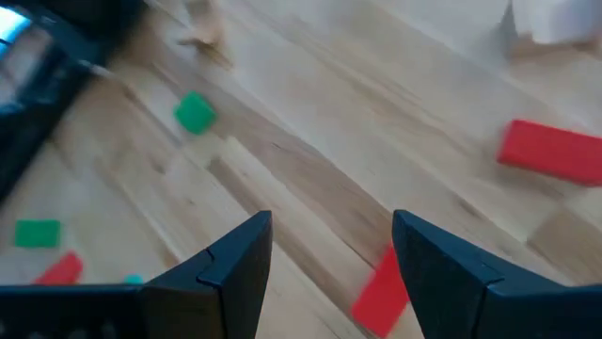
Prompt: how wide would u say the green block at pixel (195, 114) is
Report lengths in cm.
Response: Somewhere near 3.7 cm.

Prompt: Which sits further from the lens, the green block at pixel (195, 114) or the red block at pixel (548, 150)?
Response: Probably the green block.

